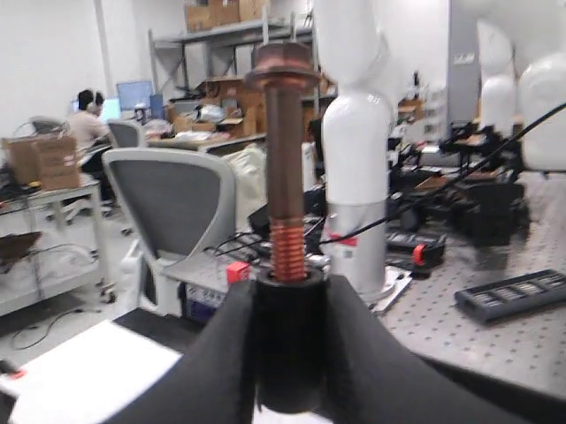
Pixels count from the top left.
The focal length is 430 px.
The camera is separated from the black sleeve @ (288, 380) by 0.102 m.
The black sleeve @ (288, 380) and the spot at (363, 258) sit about 0.575 m from each other.
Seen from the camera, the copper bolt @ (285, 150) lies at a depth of 0.102 m.
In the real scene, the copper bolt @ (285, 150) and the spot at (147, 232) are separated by 0.963 m, point to point.
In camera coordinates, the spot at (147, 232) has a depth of 1.004 m.
